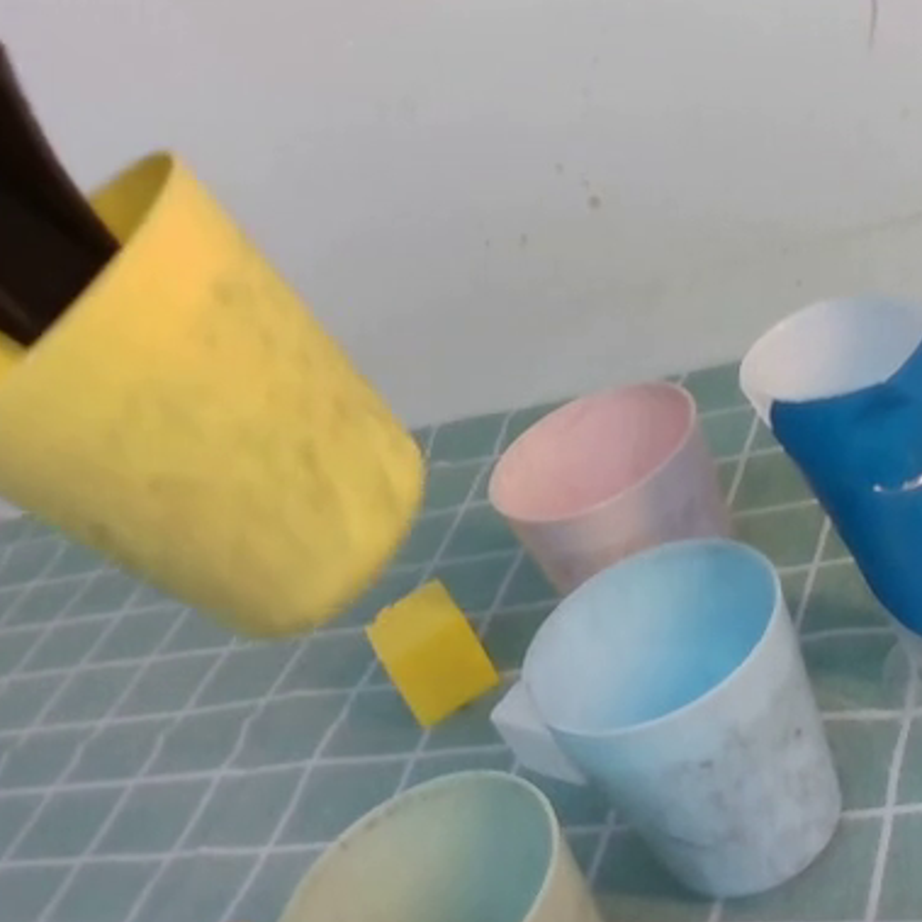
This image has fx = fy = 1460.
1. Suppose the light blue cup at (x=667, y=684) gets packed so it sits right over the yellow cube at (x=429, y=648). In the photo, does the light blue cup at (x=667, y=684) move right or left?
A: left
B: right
A: left
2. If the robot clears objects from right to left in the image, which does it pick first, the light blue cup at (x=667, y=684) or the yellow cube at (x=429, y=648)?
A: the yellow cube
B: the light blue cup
B: the light blue cup
